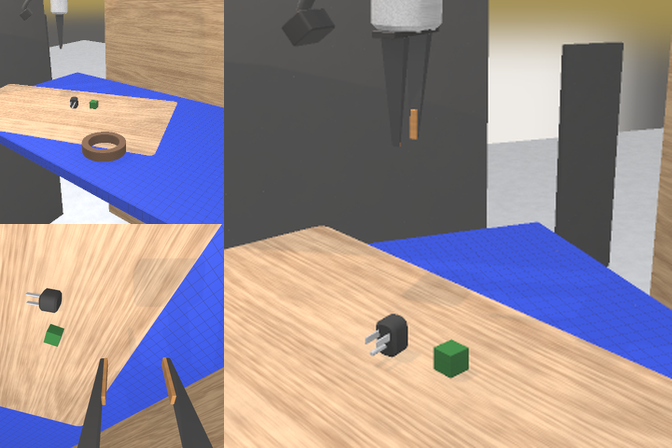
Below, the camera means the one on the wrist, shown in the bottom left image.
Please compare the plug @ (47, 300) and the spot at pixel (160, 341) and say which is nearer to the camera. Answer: The plug @ (47, 300).
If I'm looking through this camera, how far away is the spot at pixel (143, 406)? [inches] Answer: 17.4 in.
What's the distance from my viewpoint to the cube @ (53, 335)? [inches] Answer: 12.3 in.
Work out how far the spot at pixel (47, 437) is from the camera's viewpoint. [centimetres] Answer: 53.1 cm.
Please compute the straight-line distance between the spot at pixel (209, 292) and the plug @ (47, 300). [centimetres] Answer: 22.2 cm.
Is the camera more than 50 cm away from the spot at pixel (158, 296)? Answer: No.
